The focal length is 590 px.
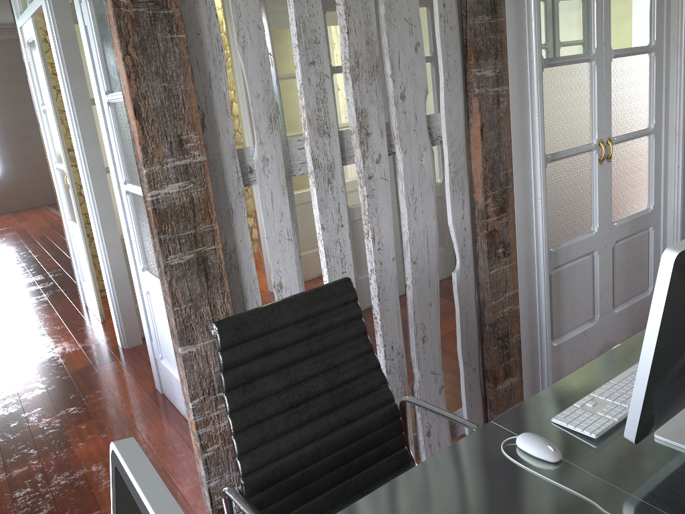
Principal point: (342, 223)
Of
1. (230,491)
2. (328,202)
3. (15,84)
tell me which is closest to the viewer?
(230,491)

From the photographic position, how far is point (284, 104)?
7104 millimetres

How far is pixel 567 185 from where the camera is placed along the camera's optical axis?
2.74 meters

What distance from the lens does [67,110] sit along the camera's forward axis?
11.7ft

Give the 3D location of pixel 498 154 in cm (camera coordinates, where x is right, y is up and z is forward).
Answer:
(62, 27, 235)

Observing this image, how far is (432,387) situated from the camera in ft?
7.81

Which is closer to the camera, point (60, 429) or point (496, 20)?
point (496, 20)

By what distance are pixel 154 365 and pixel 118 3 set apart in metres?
2.24

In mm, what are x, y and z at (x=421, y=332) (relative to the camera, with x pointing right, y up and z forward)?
(308, -422, 2305)

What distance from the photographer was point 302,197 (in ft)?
15.4

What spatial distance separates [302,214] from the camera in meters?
4.72

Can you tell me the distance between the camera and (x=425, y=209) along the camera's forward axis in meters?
2.23

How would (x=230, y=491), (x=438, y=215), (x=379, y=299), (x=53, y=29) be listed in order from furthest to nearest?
(x=438, y=215)
(x=53, y=29)
(x=379, y=299)
(x=230, y=491)

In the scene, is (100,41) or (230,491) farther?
(100,41)

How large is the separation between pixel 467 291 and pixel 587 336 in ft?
3.12

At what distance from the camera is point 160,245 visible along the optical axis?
1625 millimetres

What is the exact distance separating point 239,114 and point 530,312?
5.63 metres

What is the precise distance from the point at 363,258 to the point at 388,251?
6.22 ft

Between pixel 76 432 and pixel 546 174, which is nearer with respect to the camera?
pixel 546 174

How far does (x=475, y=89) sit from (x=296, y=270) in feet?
3.21

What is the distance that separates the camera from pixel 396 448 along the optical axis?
170cm

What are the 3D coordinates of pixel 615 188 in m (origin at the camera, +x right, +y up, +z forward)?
(1.36, 0.18, 2.96)

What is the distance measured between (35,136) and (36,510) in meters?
9.05
